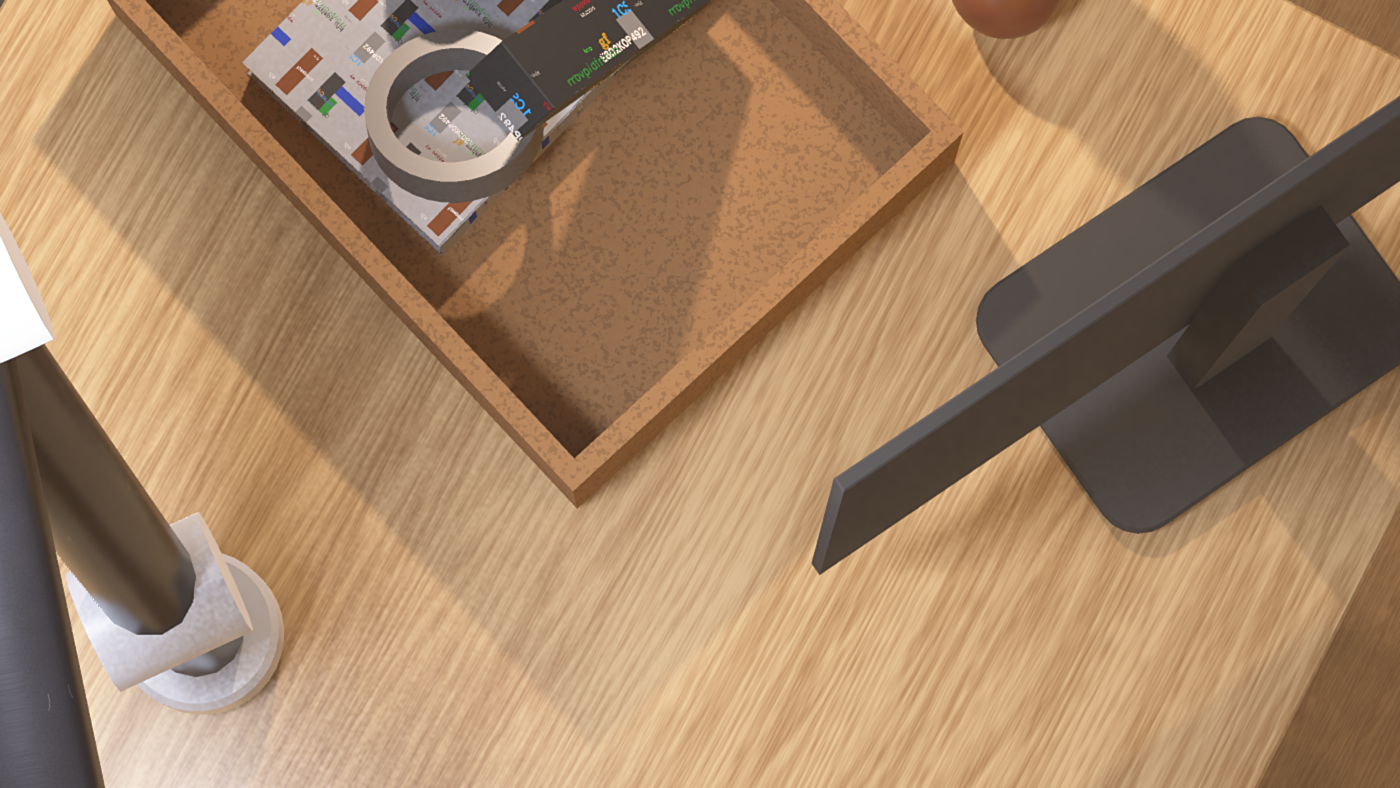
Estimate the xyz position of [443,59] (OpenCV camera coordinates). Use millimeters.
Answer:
(-147, -192, 2146)

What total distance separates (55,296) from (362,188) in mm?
189

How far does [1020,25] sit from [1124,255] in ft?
0.48

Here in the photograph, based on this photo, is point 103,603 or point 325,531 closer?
point 103,603

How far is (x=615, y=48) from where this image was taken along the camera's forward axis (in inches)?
81.50

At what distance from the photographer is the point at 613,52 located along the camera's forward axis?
6.784ft

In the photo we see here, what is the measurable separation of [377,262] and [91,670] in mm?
288

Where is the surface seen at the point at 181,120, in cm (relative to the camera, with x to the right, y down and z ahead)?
(-30.3, -16.0, 218.7)

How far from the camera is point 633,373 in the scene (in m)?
2.16

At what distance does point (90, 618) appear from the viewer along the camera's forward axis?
1.92m

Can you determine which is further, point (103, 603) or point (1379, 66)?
point (1379, 66)

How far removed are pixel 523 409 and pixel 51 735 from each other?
0.52 m

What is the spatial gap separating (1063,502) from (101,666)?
22.02 inches

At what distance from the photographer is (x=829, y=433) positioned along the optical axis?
215.7 centimetres

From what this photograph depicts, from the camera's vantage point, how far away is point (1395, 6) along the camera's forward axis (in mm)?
3095

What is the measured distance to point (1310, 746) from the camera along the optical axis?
3.00 m

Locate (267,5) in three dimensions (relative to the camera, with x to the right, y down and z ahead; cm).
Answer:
(-25.4, -22.8, 219.5)

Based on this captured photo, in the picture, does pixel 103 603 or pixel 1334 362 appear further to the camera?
pixel 1334 362

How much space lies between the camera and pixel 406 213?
2148 millimetres

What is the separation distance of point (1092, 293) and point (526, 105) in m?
0.36

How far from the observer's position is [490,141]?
2.15 metres
